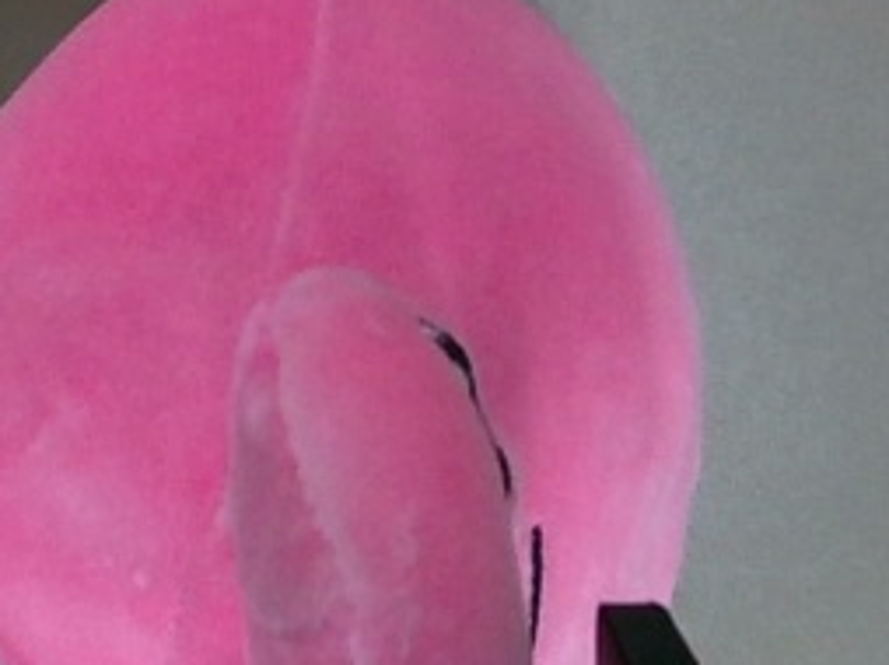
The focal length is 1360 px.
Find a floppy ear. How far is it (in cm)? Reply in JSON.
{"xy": [386, 607], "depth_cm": 13.3}
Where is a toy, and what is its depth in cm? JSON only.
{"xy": [246, 449], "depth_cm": 14.2}
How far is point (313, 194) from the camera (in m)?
0.19
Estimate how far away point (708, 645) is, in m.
0.32
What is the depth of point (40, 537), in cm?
17.7
